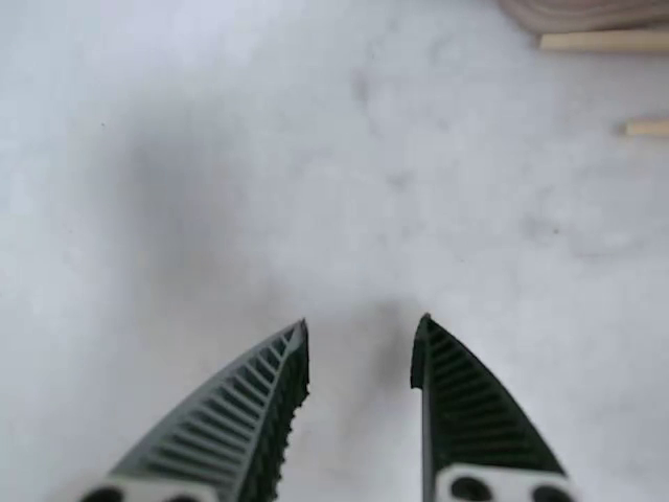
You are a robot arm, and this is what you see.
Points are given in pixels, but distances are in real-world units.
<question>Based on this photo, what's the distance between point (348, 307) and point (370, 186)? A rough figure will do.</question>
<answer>4 cm</answer>
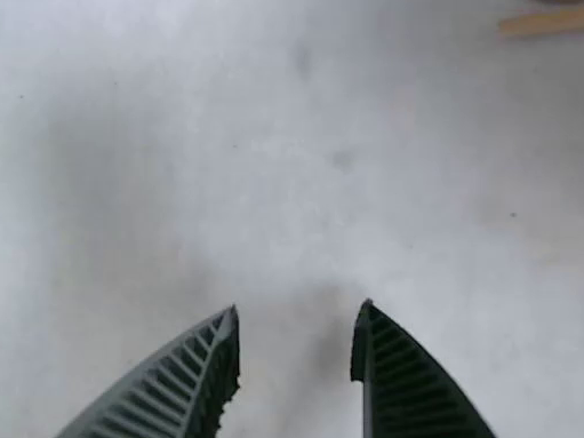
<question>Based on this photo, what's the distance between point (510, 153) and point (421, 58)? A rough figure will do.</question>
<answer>4 cm</answer>
